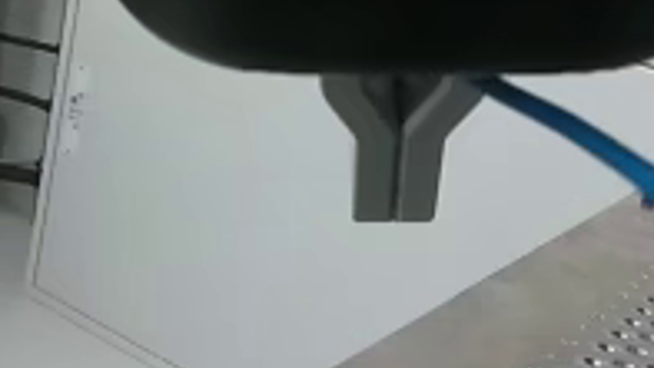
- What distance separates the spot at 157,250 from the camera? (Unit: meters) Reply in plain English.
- Estimated at 1.6 m.
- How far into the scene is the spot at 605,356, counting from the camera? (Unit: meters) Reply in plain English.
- Estimated at 0.4 m.
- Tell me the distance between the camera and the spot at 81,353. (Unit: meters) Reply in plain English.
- I'd say 1.6 m.
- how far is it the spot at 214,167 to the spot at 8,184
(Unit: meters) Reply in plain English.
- approx 0.7 m
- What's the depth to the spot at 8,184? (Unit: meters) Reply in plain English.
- Approximately 2.0 m.
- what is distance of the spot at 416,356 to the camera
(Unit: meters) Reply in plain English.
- Maybe 0.4 m.
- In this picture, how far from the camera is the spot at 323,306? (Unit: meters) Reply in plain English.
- Looks like 1.4 m.
